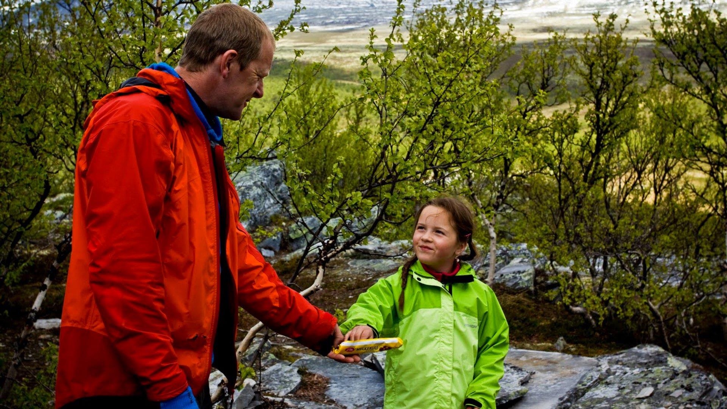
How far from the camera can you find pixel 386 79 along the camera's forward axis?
5227mm

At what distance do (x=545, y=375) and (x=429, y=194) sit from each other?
3.00 metres

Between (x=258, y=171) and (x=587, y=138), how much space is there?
1052 centimetres

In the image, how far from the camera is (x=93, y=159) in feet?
5.90

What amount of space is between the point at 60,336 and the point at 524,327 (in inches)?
434

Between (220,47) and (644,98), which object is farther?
(644,98)

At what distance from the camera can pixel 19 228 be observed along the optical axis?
7238 mm

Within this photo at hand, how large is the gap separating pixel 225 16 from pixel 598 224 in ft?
34.1

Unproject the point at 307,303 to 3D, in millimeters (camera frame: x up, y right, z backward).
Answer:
(-488, -276, -2918)

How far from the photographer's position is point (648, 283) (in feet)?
32.9

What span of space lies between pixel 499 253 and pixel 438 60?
11427mm

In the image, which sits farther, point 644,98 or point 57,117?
point 644,98

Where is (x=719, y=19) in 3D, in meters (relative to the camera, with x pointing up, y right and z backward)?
(3.43, 6.59, -10.92)

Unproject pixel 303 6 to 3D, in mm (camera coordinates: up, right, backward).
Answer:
(2085, -628, -6215)

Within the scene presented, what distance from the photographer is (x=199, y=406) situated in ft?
7.37

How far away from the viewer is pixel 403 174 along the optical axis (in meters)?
4.98

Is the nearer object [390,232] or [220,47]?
[220,47]

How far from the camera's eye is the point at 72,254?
1824 mm

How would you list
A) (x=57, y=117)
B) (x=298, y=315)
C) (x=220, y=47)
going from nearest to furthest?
(x=220, y=47) < (x=298, y=315) < (x=57, y=117)

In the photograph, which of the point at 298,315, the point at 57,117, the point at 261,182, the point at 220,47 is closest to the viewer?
the point at 220,47

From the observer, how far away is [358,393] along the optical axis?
6.45m

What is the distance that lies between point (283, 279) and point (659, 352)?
9.65 meters

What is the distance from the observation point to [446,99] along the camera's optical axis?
5207 mm
